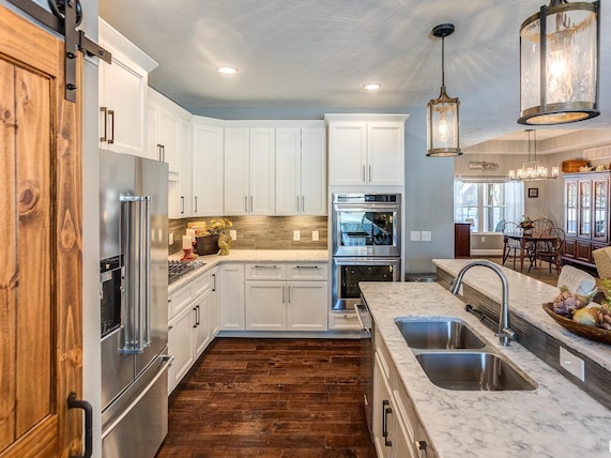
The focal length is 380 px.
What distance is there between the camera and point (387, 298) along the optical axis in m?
2.59

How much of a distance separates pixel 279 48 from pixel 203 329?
8.50 ft

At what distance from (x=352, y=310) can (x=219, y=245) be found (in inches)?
66.3

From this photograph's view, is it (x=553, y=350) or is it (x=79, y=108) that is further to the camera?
(x=553, y=350)

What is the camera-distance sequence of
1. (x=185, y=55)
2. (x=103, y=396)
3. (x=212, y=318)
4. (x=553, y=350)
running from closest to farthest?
(x=553, y=350), (x=103, y=396), (x=185, y=55), (x=212, y=318)

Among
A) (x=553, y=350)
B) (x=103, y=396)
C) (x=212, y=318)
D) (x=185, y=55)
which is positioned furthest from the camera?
(x=212, y=318)

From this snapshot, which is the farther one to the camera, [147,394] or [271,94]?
[271,94]

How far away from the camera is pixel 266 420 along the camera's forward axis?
2701 millimetres

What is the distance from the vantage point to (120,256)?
1.91 m

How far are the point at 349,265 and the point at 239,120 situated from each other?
215cm

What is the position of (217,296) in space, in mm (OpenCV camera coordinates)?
(-936, 728, 4111)

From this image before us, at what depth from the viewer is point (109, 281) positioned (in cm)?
184

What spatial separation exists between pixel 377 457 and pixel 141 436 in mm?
1330

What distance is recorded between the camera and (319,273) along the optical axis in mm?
4173

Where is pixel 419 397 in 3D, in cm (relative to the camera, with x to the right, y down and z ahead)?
(38, 56, 125)

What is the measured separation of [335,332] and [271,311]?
757 mm

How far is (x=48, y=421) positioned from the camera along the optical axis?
956mm

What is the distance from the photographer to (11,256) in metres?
0.84

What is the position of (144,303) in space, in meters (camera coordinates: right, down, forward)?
(-0.87, 0.40, 2.09)

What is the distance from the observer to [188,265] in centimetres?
355

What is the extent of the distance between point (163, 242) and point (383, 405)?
1575 mm

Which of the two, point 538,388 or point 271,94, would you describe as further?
point 271,94

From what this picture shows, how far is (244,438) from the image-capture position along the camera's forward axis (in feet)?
8.20
